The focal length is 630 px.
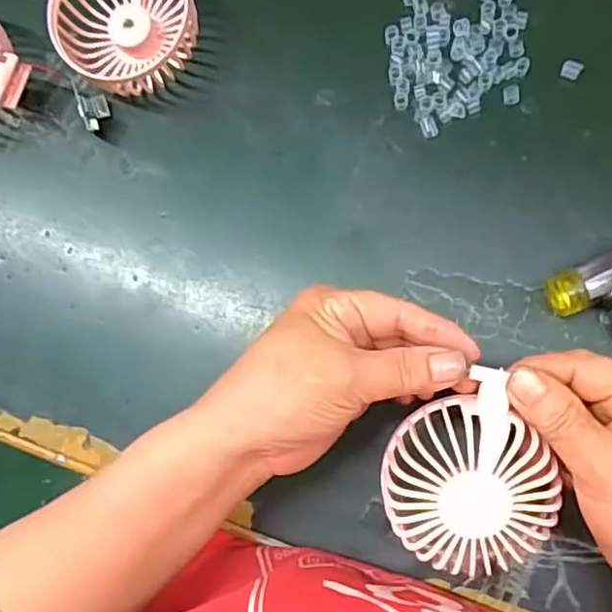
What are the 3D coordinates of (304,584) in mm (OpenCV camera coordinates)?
(-1, 134, 290)

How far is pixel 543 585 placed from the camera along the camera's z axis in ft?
1.11

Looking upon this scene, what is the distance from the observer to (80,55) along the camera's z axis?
43.6 cm

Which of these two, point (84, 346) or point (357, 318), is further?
point (84, 346)

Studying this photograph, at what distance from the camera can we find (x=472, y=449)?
11.24 inches

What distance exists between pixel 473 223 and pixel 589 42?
0.13 meters

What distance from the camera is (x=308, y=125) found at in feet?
1.34

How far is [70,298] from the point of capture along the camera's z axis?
0.42 meters

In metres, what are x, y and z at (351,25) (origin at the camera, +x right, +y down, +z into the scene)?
(0.030, -0.174, 0.413)

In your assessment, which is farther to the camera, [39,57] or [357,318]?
[39,57]

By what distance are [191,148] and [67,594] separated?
0.892 ft

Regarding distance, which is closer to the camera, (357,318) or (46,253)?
(357,318)

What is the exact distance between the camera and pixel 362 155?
1.309ft

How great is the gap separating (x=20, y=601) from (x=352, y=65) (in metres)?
0.35

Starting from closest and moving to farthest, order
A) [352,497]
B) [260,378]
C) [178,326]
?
1. [260,378]
2. [352,497]
3. [178,326]

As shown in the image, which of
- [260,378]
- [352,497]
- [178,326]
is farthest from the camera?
[178,326]

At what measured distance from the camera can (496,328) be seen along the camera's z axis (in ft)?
1.21

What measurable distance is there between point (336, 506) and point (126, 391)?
0.515 ft

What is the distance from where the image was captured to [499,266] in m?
0.37

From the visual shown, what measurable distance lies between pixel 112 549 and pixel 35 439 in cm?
15.1

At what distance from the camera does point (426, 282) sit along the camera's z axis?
1.245 feet

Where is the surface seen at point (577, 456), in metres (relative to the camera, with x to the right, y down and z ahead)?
(0.120, 0.067, 0.266)

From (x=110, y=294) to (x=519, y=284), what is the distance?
0.26m
